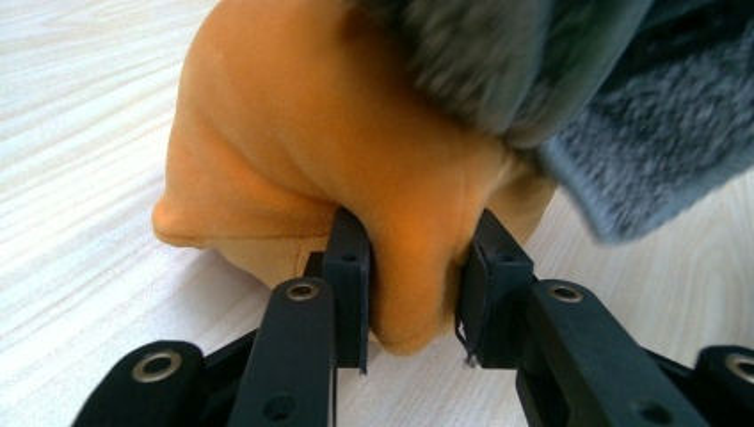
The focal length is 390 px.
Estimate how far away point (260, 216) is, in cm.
10.0
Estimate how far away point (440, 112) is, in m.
0.08
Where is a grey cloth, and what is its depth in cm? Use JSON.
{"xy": [655, 145], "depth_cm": 7.9}
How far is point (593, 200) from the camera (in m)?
0.08
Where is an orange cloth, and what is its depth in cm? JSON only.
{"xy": [310, 134], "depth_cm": 9.7}
